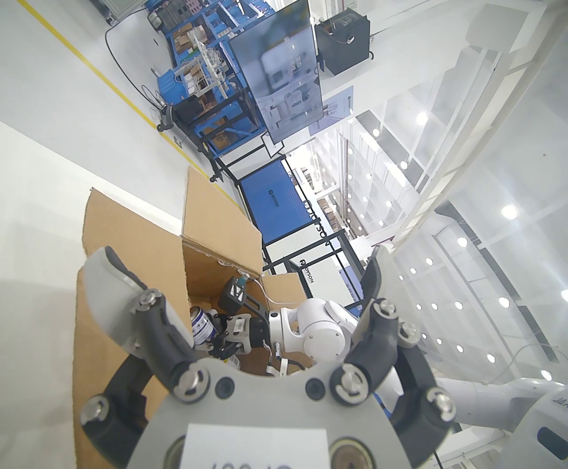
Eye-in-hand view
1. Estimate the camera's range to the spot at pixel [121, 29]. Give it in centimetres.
I'd estimate 226.0 centimetres.
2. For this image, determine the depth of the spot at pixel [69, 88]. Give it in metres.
Approximately 1.221 metres.
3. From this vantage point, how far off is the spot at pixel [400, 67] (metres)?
I'd estimate 3.094 metres.
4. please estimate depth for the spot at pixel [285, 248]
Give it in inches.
The depth is 134.1 inches.
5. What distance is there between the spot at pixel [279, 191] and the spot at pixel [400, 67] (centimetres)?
Somewhere around 267.3 centimetres.
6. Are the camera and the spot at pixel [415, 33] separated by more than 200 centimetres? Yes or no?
Yes.
